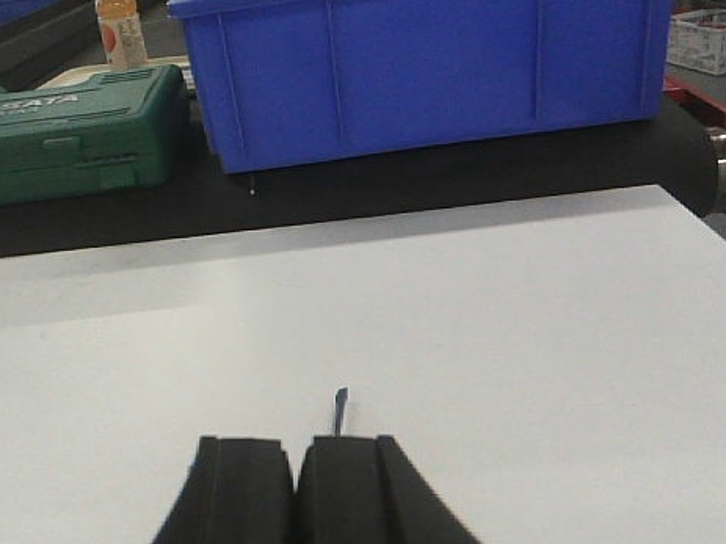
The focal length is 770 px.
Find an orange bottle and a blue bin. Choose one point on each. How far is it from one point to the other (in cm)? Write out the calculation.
Orange bottle: at (115, 3), depth ≈ 116.4 cm
Blue bin: at (428, 39), depth ≈ 71.9 cm
Difference in the image plane ≈ 44.0 cm
Depth difference = 116.4 − 71.9 = 44.5 cm
Total distance = √(difference in the image plane² + depth difference²) = √(44.0² + 44.5²) = 62.6 cm
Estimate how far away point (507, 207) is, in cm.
71.8
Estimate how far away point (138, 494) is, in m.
0.431
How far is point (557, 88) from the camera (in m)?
0.739
